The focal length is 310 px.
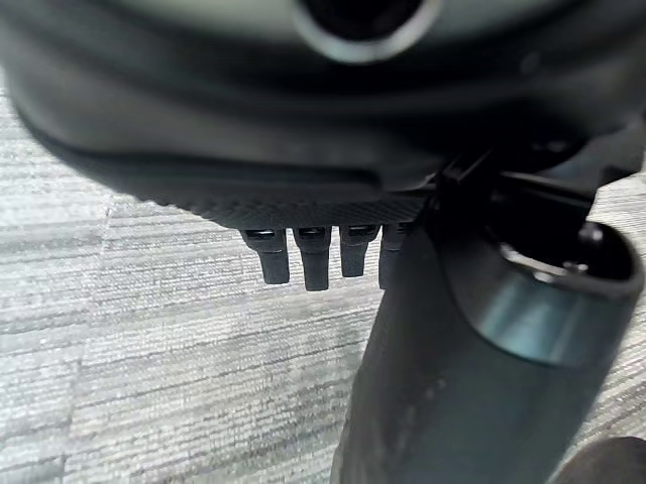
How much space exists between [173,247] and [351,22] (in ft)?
0.969

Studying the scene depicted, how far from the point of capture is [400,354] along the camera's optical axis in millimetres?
65

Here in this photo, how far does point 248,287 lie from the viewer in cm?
27.0

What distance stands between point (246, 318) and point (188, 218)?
13.7cm

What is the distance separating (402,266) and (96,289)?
27.6 cm

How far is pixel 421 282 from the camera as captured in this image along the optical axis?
0.063 meters

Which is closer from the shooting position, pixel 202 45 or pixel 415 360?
pixel 202 45

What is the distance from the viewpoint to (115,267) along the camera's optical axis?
265 millimetres

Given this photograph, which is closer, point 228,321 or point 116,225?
point 228,321

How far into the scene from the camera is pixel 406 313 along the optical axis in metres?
0.066

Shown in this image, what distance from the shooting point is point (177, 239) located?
0.297 metres

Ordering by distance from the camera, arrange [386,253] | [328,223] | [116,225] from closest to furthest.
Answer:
[328,223] → [386,253] → [116,225]

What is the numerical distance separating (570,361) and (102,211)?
1.250 feet

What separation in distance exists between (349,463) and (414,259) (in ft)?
0.185

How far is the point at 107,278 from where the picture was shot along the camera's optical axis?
0.257 metres

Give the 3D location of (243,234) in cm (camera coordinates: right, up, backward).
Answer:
(-3.8, 0.8, -12.5)

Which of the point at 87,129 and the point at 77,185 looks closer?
the point at 87,129

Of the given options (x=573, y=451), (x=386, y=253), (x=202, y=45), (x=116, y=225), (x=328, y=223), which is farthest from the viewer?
(x=116, y=225)

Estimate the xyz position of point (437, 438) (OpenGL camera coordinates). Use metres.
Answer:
(0.020, -0.036, -0.060)

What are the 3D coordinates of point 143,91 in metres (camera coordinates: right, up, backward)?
(-0.027, 0.023, -0.044)

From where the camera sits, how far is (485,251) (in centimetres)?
5.5

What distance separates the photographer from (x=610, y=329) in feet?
0.165
